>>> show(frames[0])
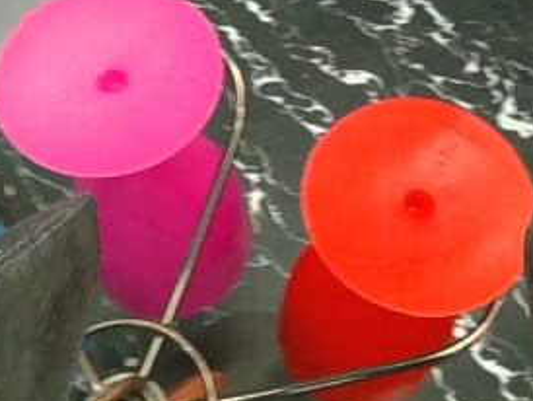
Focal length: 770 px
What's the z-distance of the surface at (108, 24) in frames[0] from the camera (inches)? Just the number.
10.3
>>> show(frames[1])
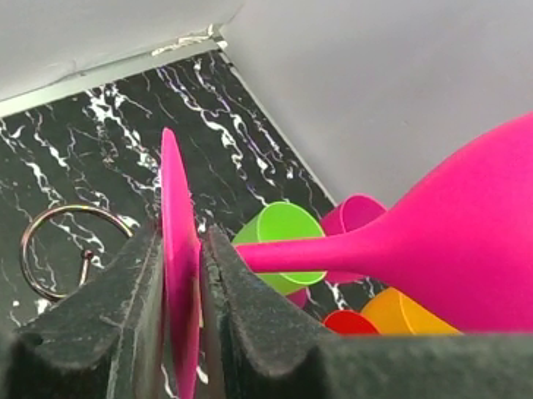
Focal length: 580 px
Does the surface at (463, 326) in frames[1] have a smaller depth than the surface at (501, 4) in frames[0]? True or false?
true
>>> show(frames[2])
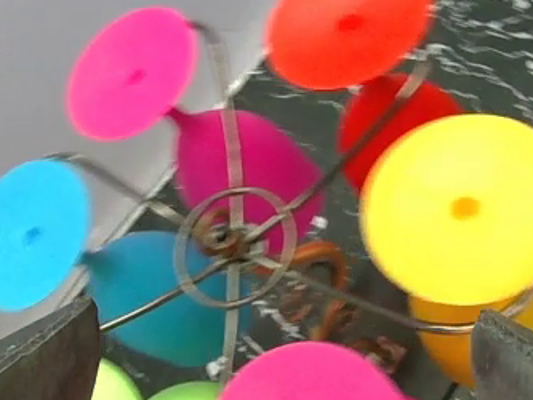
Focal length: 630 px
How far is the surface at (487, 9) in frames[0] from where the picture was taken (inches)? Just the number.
26.5
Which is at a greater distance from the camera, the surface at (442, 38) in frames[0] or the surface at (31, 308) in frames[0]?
surface at (442, 38) in frames[0]
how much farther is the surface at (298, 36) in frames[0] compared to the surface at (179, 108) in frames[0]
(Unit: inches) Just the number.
16.1
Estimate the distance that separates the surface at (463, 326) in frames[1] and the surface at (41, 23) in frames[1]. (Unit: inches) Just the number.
21.9
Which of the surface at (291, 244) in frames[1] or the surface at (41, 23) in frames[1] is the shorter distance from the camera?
surface at (291, 244) in frames[1]
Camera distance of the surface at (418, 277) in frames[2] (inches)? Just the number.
8.6
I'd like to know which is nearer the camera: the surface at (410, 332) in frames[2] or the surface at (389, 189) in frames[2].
surface at (389, 189) in frames[2]
